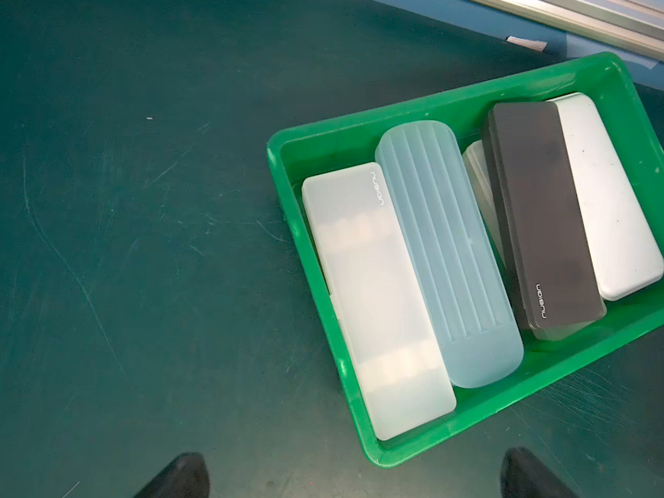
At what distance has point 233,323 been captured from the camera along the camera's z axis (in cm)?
30.0

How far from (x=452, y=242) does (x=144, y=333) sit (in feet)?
0.850

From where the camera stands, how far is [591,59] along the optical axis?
326 mm

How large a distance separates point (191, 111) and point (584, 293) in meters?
0.383

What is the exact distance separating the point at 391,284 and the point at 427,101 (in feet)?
0.501

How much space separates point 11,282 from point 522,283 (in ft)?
1.341

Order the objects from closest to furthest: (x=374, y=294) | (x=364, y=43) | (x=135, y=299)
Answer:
(x=374, y=294), (x=135, y=299), (x=364, y=43)

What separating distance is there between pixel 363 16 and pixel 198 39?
0.167m

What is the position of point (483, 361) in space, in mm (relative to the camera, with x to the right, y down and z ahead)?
(121, 84, 271)

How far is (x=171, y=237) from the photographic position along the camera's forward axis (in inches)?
12.00

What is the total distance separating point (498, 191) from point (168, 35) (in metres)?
0.334

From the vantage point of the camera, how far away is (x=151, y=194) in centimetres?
30.9

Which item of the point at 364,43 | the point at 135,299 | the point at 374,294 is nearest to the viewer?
the point at 374,294

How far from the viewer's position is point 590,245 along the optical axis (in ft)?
1.039

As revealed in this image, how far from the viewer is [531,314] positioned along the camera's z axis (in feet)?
0.929

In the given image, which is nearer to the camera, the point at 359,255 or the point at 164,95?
the point at 359,255

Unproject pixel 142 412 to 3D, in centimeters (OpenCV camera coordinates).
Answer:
(-14.4, 11.7, 28.2)

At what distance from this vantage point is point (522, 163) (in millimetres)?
302

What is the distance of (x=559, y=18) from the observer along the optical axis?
0.340m

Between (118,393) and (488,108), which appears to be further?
(488,108)

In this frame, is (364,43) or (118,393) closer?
(118,393)

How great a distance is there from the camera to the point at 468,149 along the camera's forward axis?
32.8 centimetres

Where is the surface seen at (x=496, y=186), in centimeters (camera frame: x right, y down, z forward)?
(15.1, -5.3, 30.8)
